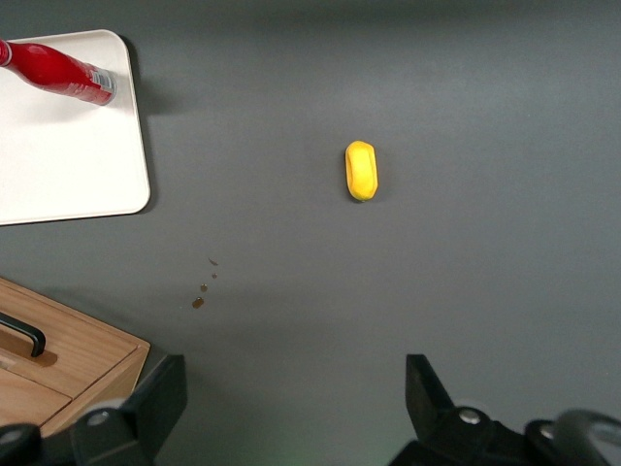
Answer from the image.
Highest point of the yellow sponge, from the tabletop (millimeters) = 45
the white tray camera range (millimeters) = 571
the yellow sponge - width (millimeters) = 41
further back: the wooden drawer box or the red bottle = wooden drawer box
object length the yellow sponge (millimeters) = 83
